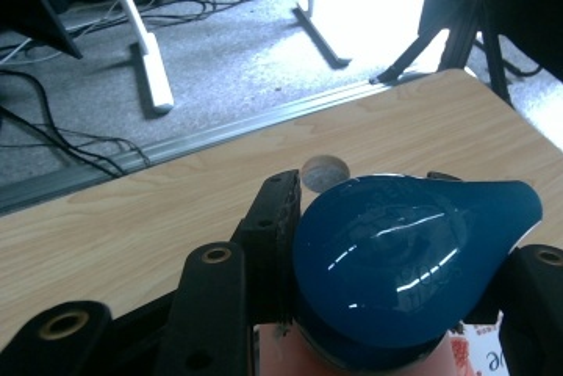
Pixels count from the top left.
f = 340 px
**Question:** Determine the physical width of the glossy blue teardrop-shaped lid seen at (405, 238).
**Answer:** 4.6 cm

